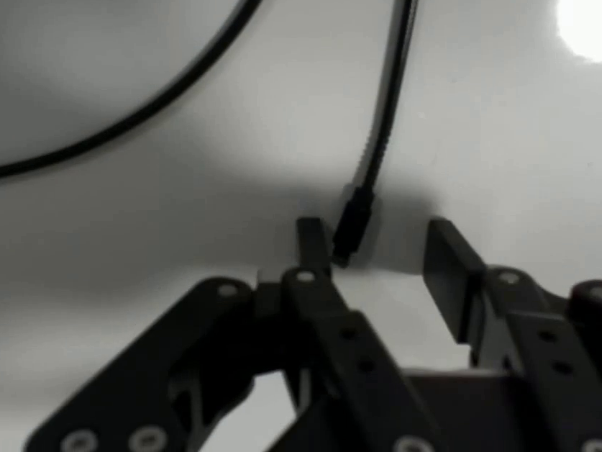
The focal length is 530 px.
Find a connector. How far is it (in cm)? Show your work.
Location: (357, 209)
Edge pixels: (337, 264), (366, 188)
Span in the image = √((366 − 337)² + (264 − 188)²) = 81 px
True span ≈ 2.6 cm
Distance = focal length × true span ÷ span in the image = 530 × 2.6 ÷ 81 = 17.0 cm
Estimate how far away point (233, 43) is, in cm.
14.6
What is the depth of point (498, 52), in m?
0.15
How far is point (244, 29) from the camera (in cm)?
14.4
